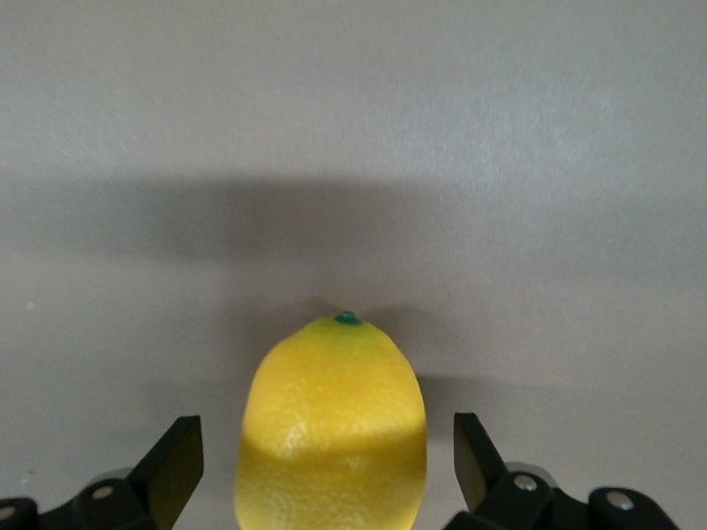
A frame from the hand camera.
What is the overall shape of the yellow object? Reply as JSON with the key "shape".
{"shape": "oval"}

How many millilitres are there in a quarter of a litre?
There are 250 millilitres in a quarter of a litre.

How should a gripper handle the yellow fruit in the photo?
Grip it gently but firmly by its sides so it isn't squashed and doesn't slip.

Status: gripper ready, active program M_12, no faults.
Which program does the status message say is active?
The active program is M_12.

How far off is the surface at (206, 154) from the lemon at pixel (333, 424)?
My estimate is 4.2 inches.

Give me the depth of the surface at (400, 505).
Somewhere near 4.8 inches.

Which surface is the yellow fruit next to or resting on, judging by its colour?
The yellow fruit is on or against a plain grey surface.

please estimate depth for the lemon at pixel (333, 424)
4.7 inches.

